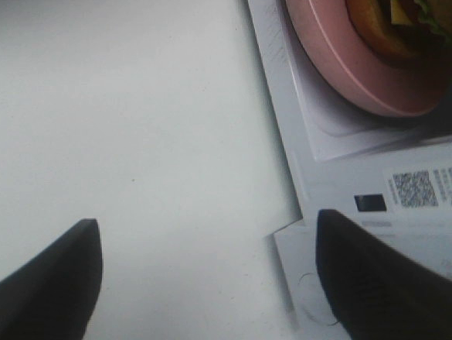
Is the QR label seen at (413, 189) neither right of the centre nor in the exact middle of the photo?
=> no
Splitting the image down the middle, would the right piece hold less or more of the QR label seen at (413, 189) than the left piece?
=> more
